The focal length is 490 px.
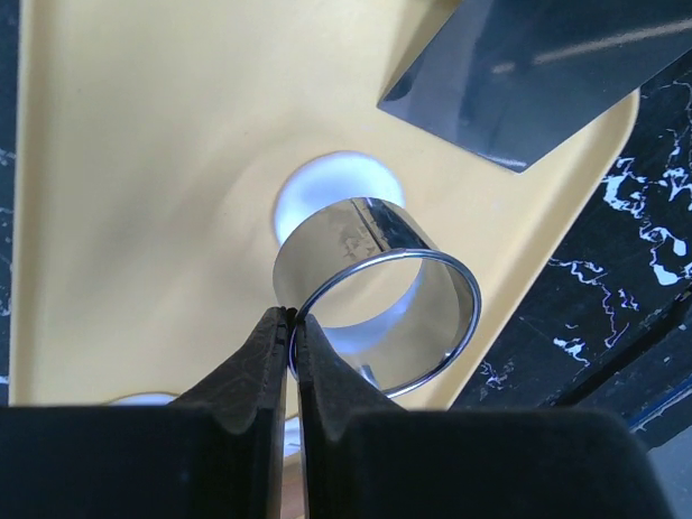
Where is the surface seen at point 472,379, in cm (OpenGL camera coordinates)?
(7.5, -7.2, -29.7)

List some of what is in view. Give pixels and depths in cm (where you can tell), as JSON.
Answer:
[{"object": "small metal ring", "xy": [378, 290]}, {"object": "round white dumpling wrappers", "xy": [332, 183], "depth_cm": 19.1}]

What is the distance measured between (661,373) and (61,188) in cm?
38.4

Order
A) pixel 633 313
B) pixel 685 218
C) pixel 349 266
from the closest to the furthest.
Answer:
pixel 349 266, pixel 685 218, pixel 633 313

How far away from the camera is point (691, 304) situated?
0.32 m

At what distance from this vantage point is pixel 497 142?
202mm

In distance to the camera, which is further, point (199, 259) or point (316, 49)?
point (199, 259)

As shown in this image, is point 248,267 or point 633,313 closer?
point 248,267

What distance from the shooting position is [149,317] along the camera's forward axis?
0.20 meters

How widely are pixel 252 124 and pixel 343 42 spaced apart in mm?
42

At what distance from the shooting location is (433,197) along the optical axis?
212 mm

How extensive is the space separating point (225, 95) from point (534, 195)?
0.14 meters

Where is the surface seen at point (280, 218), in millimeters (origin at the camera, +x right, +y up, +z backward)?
(-26, 17, -194)

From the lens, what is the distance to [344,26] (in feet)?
0.53

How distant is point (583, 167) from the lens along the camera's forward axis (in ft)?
0.73

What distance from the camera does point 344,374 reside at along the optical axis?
93 millimetres

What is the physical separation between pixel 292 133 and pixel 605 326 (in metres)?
0.23

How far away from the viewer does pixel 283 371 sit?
3.97 inches
